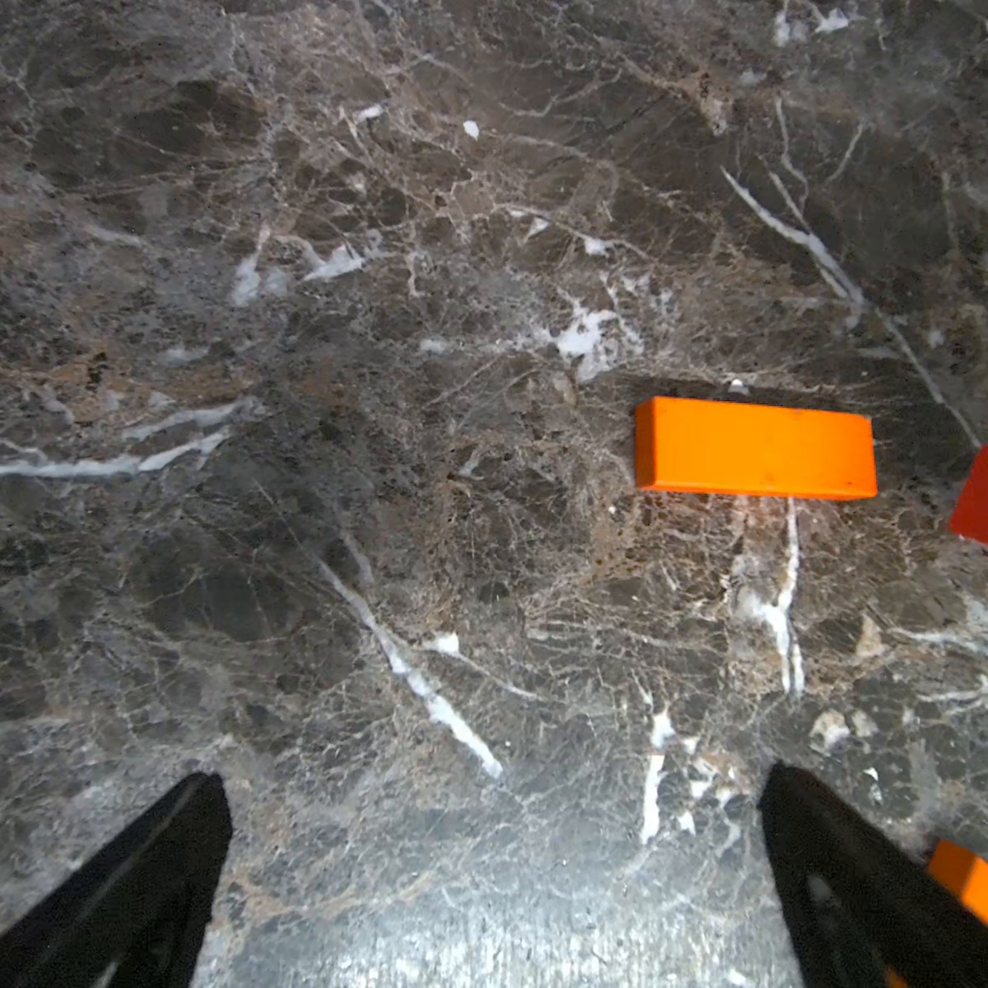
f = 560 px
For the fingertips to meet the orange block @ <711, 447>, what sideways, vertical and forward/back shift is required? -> Right: 3.1 inches / up: 0.4 inches / forward: 4.5 inches.
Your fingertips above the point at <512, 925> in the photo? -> Yes.
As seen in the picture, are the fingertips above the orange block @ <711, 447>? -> No.
